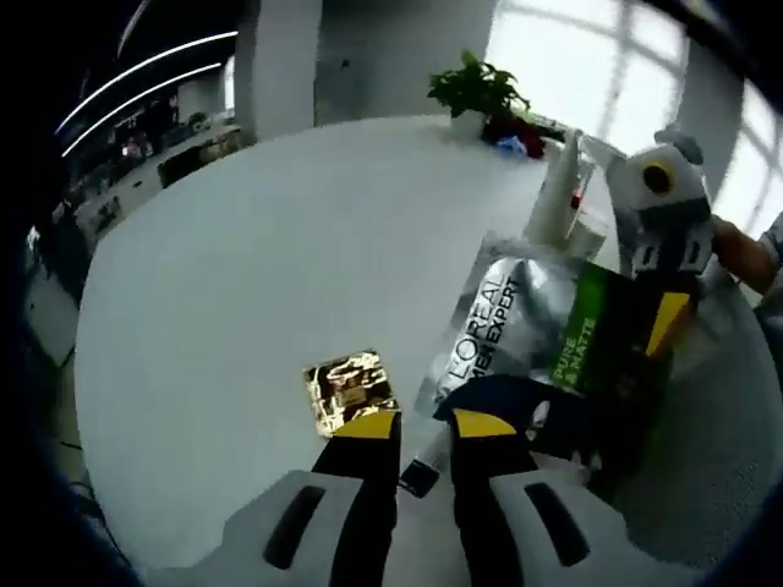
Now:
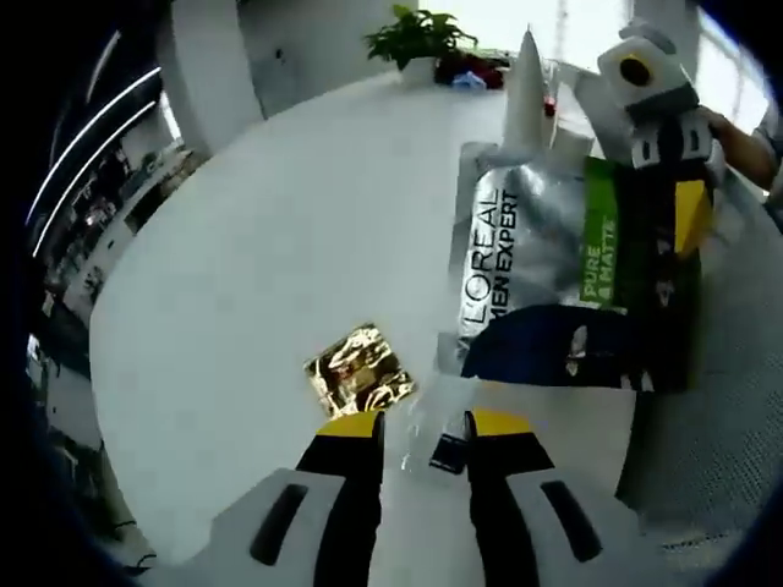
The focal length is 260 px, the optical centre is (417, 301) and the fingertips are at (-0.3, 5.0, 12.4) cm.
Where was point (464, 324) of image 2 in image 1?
[448, 376]
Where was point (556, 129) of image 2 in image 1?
[575, 221]
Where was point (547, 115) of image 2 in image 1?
[572, 207]
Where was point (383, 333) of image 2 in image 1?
[381, 362]
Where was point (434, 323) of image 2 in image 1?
[424, 367]
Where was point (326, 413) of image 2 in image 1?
[315, 417]
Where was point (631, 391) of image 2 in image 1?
[581, 466]
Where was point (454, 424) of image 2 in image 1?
[424, 455]
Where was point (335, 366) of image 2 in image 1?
[333, 378]
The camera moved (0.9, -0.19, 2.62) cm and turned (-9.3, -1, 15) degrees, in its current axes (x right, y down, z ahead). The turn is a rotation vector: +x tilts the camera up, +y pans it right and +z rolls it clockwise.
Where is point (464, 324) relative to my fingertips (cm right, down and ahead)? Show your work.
Match in image 1: (448, 376)
Lens distortion: too large to triangulate
Depth ≈ 11.9 cm
Right of the camera = (x - centre x) * depth / focal length = (464 - 417) * 11.9 / 260 = 2.2 cm
Down from the camera = (y - centre y) * depth / focal length = (324 - 301) * 11.9 / 260 = 1.1 cm
From the fingertips = (right, down, depth) - fingertips = (2.2, 1.1, 11.9) - (-0.3, 5.0, 12.4) = (2.5, -3.9, -0.5) cm
Would closing now pinch that exact spot? no
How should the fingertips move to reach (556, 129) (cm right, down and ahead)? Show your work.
Match in image 1: (575, 221)
Lens distortion: too large to triangulate
Depth ≈ 13.1 cm
Right of the camera ≈ 9.6 cm
Down from the camera ≈ -12.0 cm
From the fingertips = (right, down, depth) - fingertips = (9.6, -12.0, 13.1) - (-0.3, 5.0, 12.4) = (9.9, -17.0, 0.7) cm
Would closing now pinch that exact spot? no
